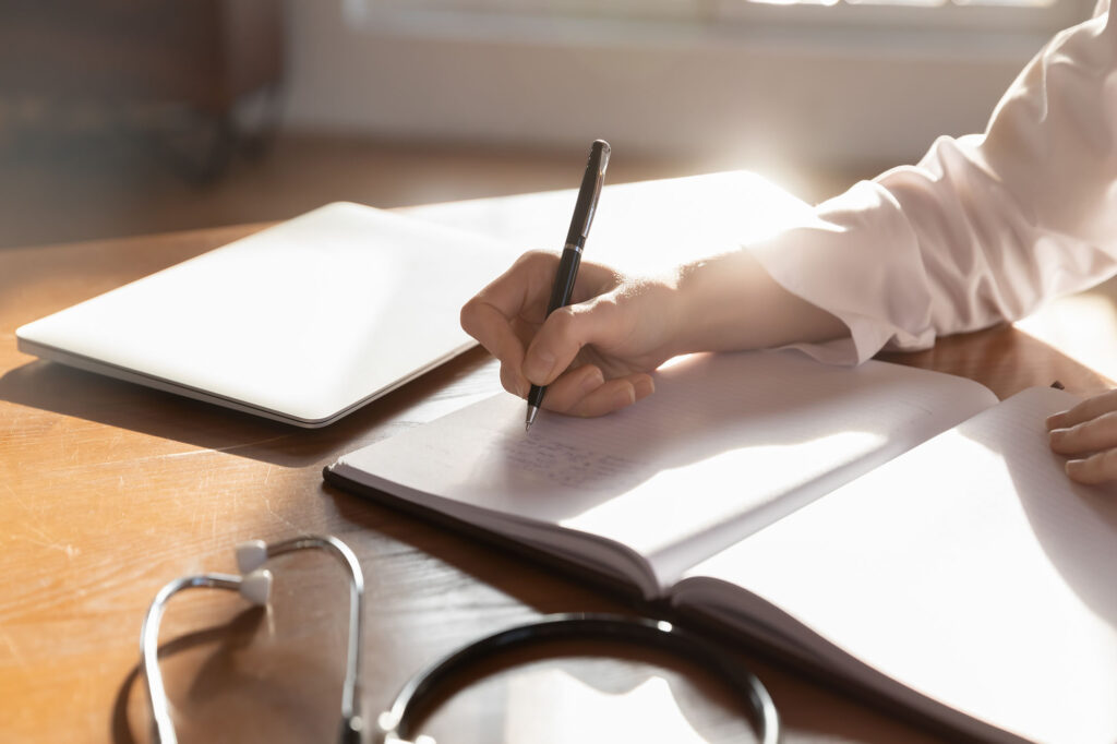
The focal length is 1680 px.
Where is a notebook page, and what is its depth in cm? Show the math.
Location: (677, 451)
Edge pixels: (341, 472), (994, 402)
Span in the image = sqrt((994 - 341)**2 + (472 - 402)**2) = 657 px
Physical span ~ 24.7 cm
Depth = focal length * physical span / span in the image = 1680 * 24.7 / 657 = 63.2 cm
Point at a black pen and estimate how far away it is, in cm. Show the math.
Location: (573, 249)
Edge pixels: (526, 430), (602, 140)
Span in the image = sqrt((602 - 526)**2 + (430 - 140)**2) = 300 px
Physical span ~ 12.4 cm
Depth = focal length * physical span / span in the image = 1680 * 12.4 / 300 = 69.4 cm
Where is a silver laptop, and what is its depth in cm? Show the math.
Location: (288, 314)
Edge pixels: (20, 350), (507, 265)
Span in the image = sqrt((507 - 20)**2 + (350 - 265)**2) = 494 px
Physical span ~ 21.7 cm
Depth = focal length * physical span / span in the image = 1680 * 21.7 / 494 = 73.8 cm
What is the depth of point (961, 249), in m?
0.825
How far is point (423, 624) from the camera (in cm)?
54.4
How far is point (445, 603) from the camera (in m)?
0.555
